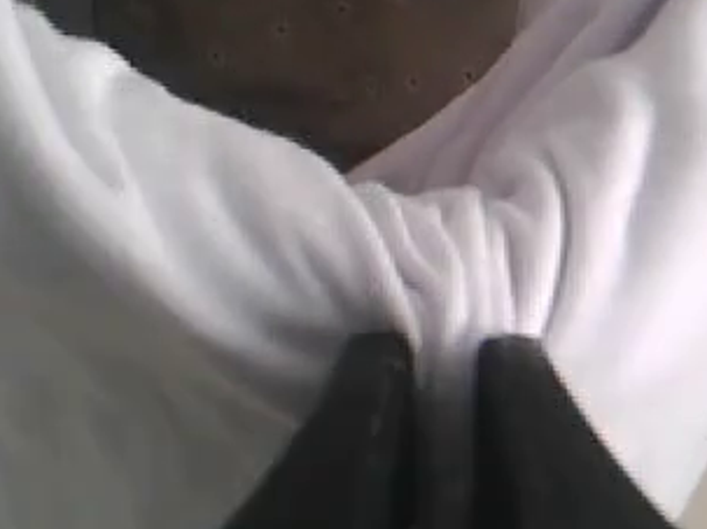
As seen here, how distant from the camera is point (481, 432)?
0.320 feet

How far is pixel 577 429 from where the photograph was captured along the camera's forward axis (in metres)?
0.094

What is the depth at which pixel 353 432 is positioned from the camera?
0.309 ft

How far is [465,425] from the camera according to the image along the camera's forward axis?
10.4cm

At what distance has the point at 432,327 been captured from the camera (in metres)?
0.112

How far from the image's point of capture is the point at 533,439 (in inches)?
3.66
